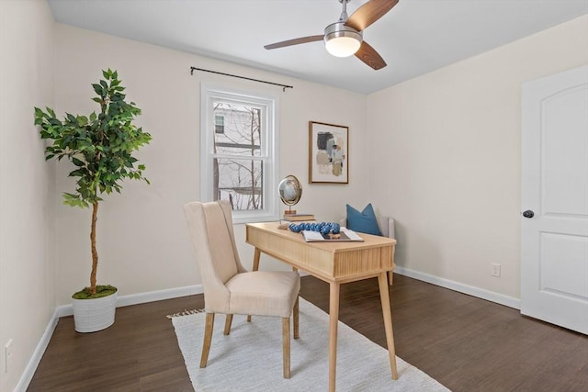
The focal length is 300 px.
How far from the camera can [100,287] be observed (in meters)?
2.55

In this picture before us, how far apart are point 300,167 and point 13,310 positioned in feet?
9.64

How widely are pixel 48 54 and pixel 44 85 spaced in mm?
320

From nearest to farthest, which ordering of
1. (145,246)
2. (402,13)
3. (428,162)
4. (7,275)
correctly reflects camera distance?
(7,275), (402,13), (145,246), (428,162)

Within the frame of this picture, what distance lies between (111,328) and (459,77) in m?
4.13

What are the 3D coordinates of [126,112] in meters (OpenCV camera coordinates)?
(-1.28, -0.64, 2.29)

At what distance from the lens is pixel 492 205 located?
3.03 metres

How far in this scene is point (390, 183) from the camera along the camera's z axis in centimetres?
417

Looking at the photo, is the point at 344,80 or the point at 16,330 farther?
the point at 344,80

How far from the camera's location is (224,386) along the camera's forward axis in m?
1.67

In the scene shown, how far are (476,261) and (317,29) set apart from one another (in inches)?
111

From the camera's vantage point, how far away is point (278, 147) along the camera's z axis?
3.67 m

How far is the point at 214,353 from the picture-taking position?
2002mm

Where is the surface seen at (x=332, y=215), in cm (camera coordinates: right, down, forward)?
(52, 26, 412)

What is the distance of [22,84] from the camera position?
68.2 inches

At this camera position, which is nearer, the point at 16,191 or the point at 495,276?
the point at 16,191

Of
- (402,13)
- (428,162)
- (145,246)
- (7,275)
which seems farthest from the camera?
(428,162)

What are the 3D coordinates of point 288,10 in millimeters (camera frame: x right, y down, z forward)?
(-47, -1456, 2357)

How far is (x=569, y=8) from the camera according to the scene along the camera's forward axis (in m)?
2.31

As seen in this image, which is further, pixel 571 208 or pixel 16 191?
pixel 571 208

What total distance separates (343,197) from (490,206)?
1.77 m

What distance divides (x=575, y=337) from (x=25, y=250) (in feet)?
12.6

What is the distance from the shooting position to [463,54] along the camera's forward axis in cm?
313
